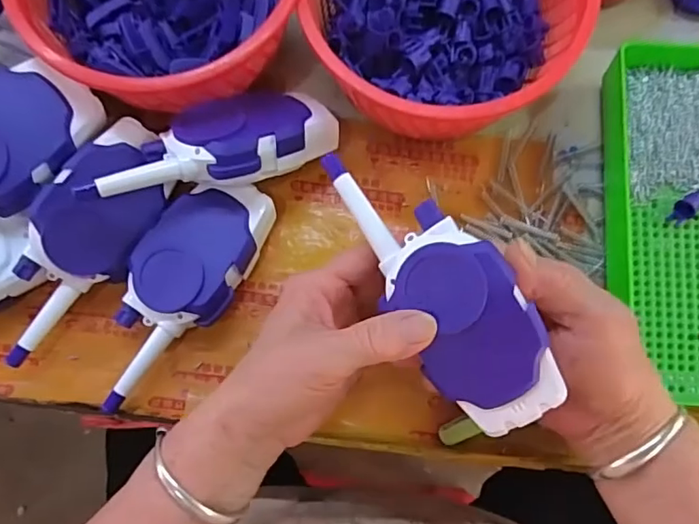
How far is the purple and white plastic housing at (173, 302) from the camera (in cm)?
35.6
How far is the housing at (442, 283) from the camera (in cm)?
28.1
